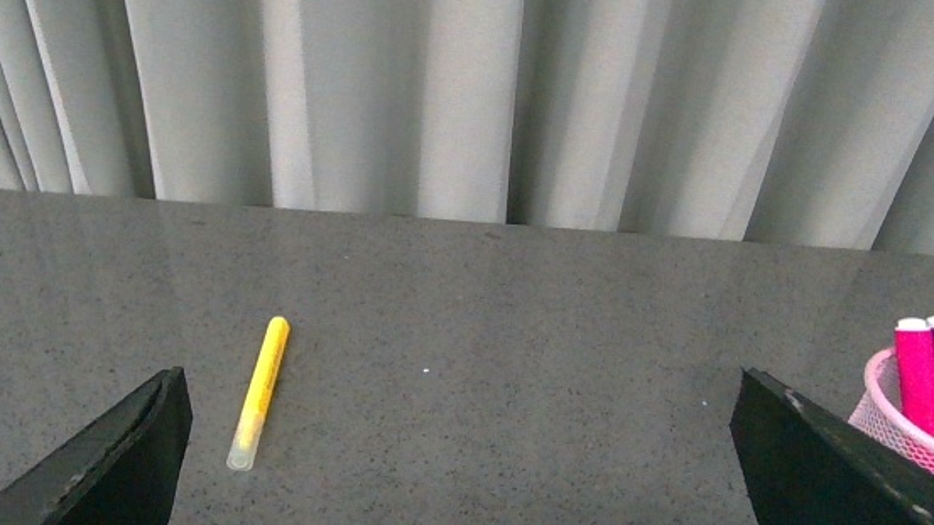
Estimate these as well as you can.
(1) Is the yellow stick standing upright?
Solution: No, it's lying flat.
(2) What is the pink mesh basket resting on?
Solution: The dark grey surface.
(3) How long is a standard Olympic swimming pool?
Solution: An Olympic swimming pool is 50 metres long.
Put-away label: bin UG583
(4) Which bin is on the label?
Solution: UG583
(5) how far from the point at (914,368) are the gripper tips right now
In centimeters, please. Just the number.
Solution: 37.4
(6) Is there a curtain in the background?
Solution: Yes, a pale grey one.
